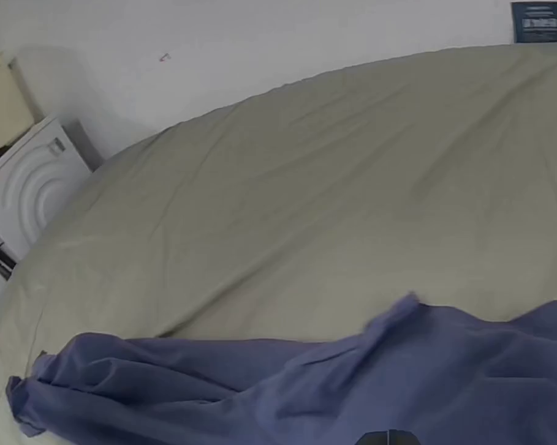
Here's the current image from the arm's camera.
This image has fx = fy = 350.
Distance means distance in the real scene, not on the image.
Q1. need distance the spot at (x=347, y=76) to the spot at (x=155, y=324)
A1. 80.8 cm.

Q2. Hey, which is nearer the camera, the spot at (x=347, y=76) or the spot at (x=491, y=210)?
A2. The spot at (x=491, y=210).

Q3. Of the spot at (x=155, y=324) and the spot at (x=461, y=276), which lies nearer to the camera?
A3. The spot at (x=461, y=276).

Q4. Depth check: is the spot at (x=245, y=269) in front of the spot at (x=155, y=222) from the camera's point of view? True or false?
A4. True.

Q5. Looking at this photo, what's the depth of the spot at (x=120, y=278)?
A5. 55.9 cm.

